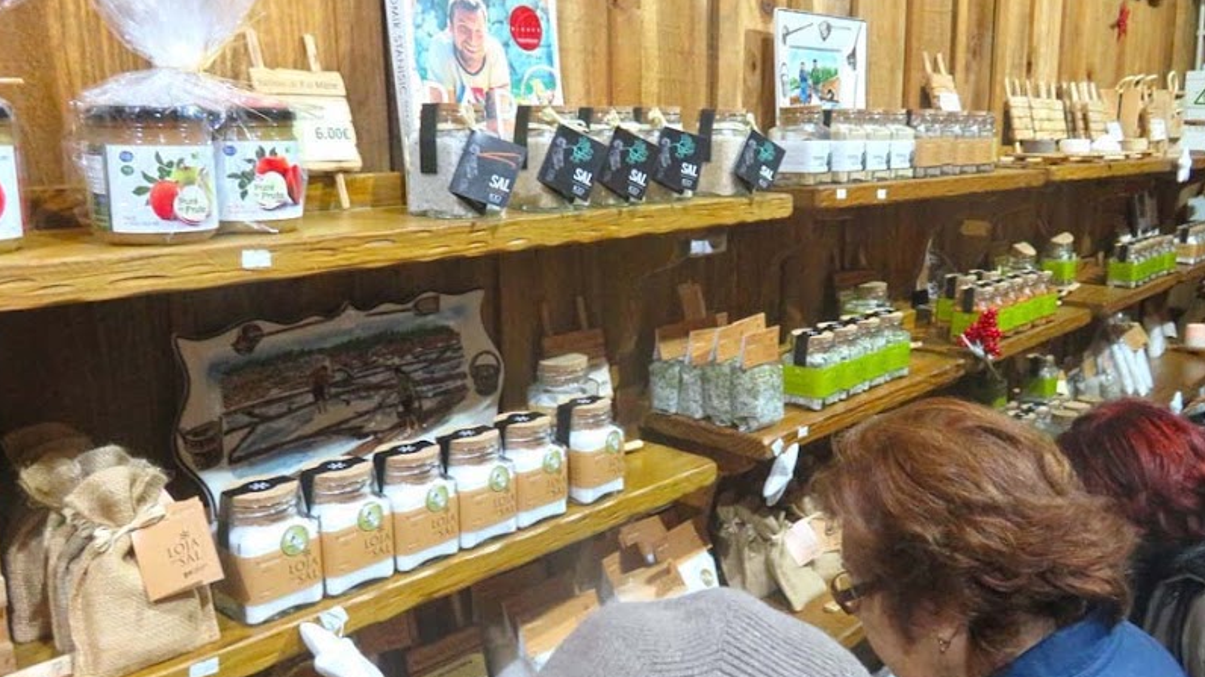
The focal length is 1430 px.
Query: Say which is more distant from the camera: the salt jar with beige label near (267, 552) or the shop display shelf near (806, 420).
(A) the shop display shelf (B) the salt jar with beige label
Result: (A) the shop display shelf
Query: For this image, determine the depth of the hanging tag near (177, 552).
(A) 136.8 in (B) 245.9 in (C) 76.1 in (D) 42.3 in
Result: (D) 42.3 in
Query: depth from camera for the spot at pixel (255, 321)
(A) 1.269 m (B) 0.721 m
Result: (A) 1.269 m
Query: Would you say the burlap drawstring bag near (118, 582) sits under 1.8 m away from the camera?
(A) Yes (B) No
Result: (A) Yes
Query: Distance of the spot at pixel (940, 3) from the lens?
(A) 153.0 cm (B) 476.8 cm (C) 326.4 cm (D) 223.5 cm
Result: (D) 223.5 cm
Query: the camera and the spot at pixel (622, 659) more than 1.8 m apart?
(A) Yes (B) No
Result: (B) No
